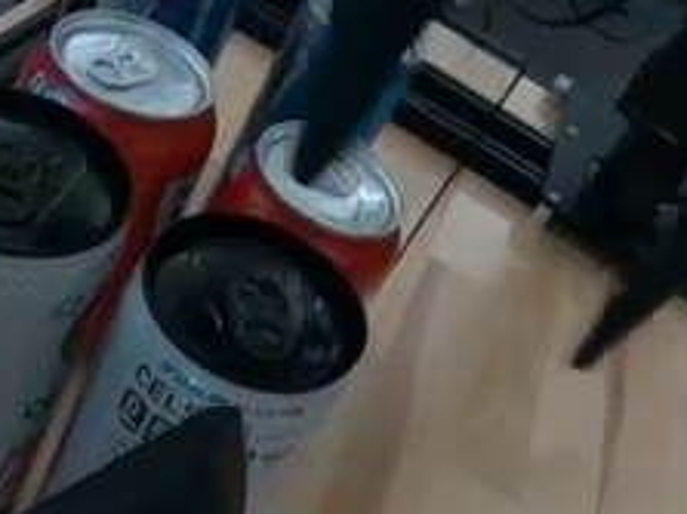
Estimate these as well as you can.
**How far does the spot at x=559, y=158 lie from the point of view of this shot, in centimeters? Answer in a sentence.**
The spot at x=559, y=158 sits 74.0 cm from the camera.

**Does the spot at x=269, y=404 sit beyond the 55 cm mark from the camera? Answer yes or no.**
no

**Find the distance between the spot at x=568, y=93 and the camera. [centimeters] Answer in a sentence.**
The depth of the spot at x=568, y=93 is 83.7 cm.

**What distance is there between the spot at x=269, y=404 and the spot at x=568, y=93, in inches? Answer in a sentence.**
From the spot at x=269, y=404 to the spot at x=568, y=93 it is 26.4 in.

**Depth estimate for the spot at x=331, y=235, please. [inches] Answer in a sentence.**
The range from the camera to the spot at x=331, y=235 is 12.7 in.

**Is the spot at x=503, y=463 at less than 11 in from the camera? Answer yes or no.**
no

